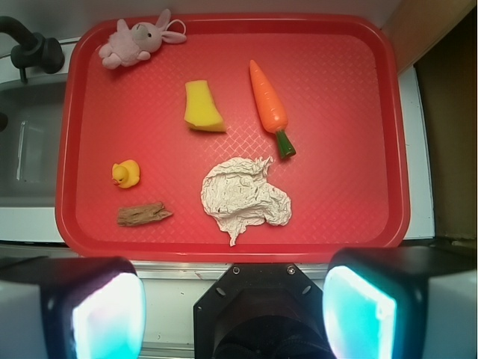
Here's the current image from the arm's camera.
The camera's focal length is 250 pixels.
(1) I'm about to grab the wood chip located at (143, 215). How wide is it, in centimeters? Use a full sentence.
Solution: The real-world width of the wood chip located at (143, 215) is close to 2.2 cm.
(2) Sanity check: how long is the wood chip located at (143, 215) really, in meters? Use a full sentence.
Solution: At its longest, the wood chip located at (143, 215) measures roughly 0.062 m.
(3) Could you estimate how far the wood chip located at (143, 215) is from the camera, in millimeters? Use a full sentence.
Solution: The wood chip located at (143, 215) appears at a camera distance of 292 mm.
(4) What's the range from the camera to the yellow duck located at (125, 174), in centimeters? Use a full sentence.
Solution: Looking through the camera, the yellow duck located at (125, 174) is about 29.3 cm away.
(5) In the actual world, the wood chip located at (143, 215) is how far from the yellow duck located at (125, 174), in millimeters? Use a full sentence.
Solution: The distance from the wood chip located at (143, 215) to the yellow duck located at (125, 174) is 53 mm.
